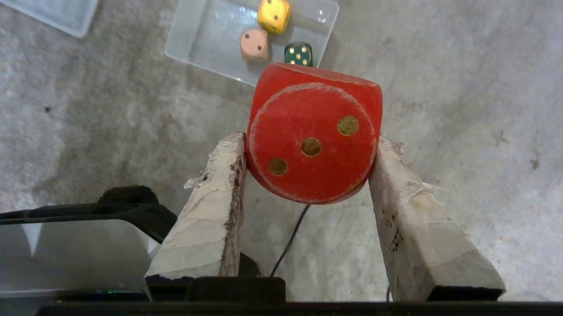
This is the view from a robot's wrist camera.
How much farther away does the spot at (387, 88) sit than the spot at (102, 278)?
19.2cm

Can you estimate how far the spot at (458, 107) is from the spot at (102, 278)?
64.8cm

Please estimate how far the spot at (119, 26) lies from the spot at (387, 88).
54.7cm

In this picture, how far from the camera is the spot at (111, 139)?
58.9cm

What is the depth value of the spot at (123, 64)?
57.2cm

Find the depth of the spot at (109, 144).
59.1cm

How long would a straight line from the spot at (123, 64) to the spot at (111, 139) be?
15.7cm

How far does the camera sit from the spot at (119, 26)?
56.5cm

